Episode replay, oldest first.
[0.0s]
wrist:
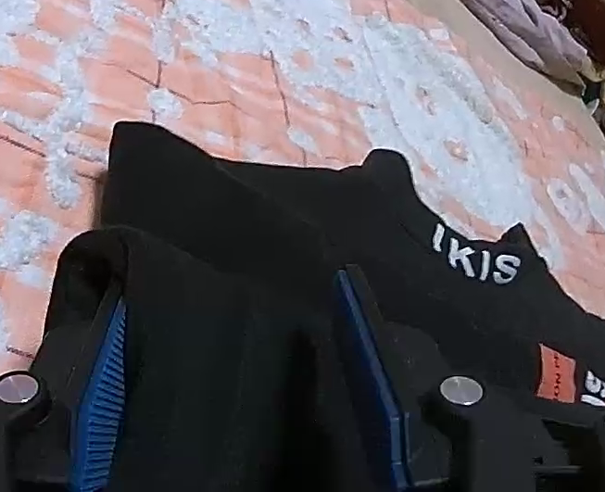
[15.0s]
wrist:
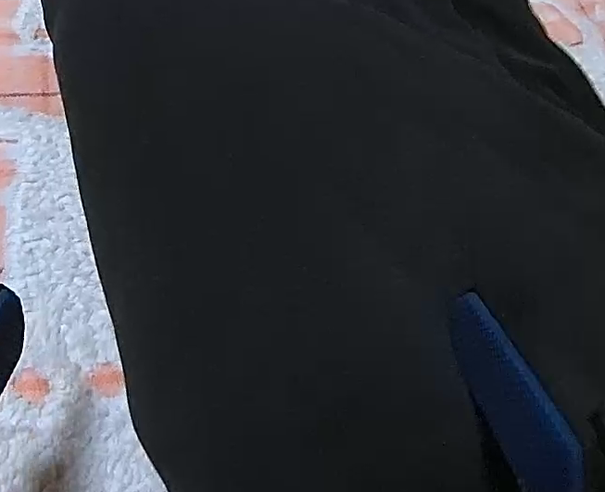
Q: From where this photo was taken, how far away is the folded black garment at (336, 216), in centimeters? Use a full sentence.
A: The distance from the camera to the folded black garment at (336, 216) is 13.7 centimetres.
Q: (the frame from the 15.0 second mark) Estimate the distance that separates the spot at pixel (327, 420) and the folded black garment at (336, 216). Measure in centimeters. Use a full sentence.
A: Measured in 3D, the distance from the spot at pixel (327, 420) to the folded black garment at (336, 216) is 4.9 centimetres.
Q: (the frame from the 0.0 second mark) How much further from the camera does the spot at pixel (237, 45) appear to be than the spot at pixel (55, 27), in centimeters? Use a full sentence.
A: Relative to the spot at pixel (55, 27), the spot at pixel (237, 45) is further back by 9.0 centimetres.
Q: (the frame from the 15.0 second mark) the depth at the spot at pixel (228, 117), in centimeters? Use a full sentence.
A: The z-distance from the camera to the spot at pixel (228, 117) is 14.5 centimetres.
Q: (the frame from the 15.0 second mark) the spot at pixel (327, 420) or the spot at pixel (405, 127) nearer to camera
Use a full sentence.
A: From the camera's viewpoint, the closer of the spot at pixel (327, 420) and the spot at pixel (405, 127) is the spot at pixel (327, 420).
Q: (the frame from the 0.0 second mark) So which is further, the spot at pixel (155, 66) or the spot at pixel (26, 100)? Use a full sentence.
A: When the spot at pixel (155, 66) and the spot at pixel (26, 100) are compared by camera distance, the farther is the spot at pixel (155, 66).
